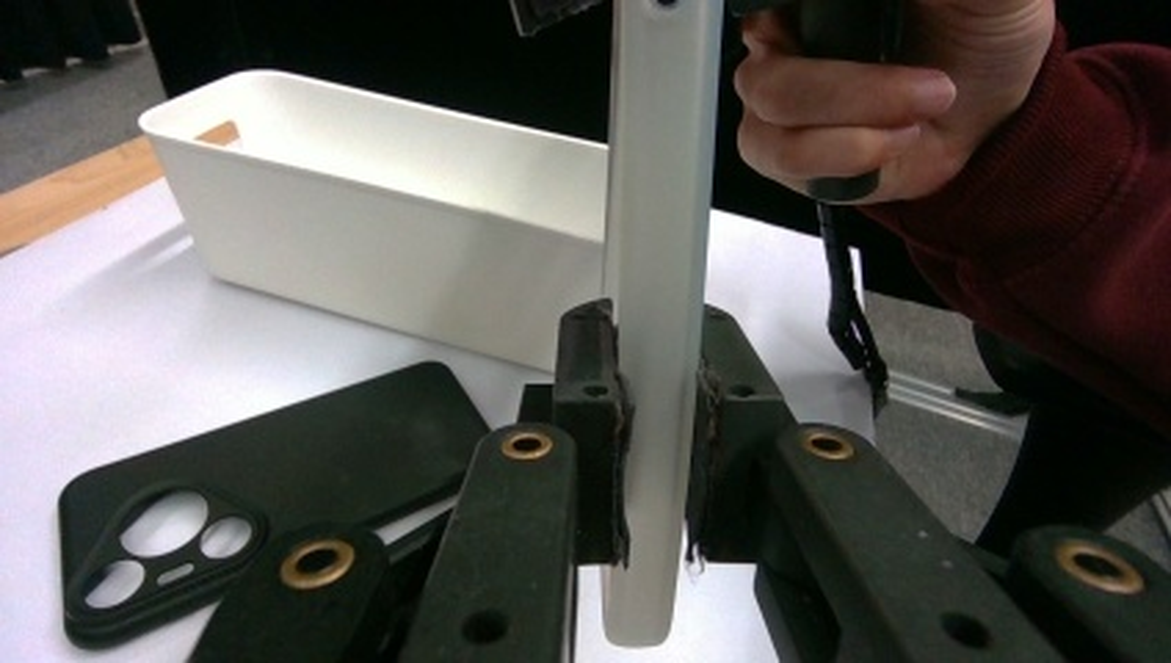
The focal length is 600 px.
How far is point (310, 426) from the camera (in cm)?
27.1
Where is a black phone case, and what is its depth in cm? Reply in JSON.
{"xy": [352, 457], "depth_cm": 26.1}
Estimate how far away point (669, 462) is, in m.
0.084
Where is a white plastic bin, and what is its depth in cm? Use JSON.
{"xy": [385, 208], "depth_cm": 27.9}
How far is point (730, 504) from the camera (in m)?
0.080
